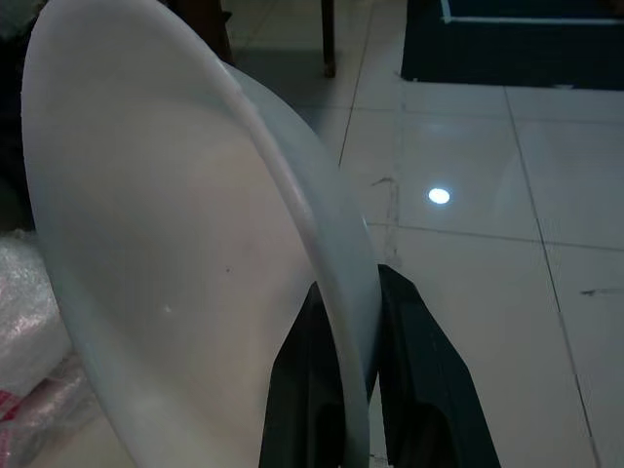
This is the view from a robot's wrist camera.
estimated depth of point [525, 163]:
113.8 cm.
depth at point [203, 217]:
13.9 cm.
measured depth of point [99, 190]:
14.5 cm.
